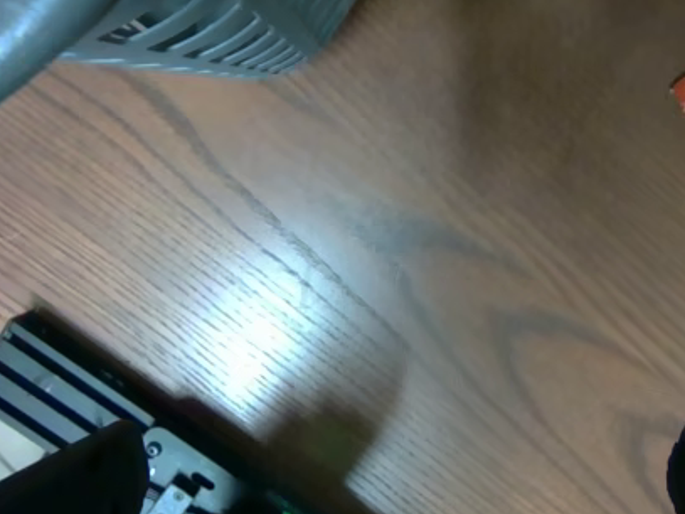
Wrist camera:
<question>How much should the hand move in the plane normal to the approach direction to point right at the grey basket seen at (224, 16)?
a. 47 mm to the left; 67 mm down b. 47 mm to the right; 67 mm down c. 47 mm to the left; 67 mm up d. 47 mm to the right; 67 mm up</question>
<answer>c</answer>
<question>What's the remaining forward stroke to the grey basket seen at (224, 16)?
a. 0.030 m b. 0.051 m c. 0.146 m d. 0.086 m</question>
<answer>d</answer>
